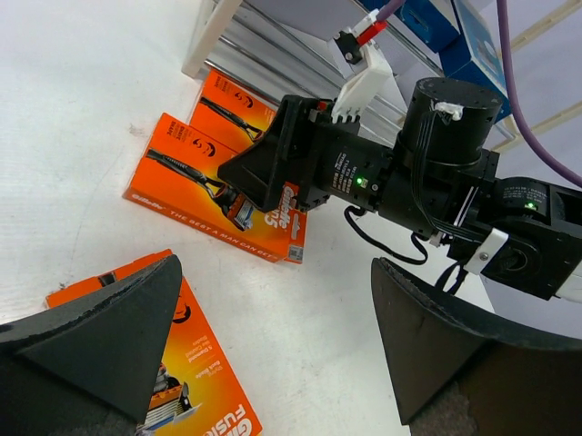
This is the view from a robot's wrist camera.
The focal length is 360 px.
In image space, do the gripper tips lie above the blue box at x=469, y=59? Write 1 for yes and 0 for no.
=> 0
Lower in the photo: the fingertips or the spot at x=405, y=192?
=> the fingertips
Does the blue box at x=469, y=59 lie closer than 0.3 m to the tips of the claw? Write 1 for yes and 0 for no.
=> 0
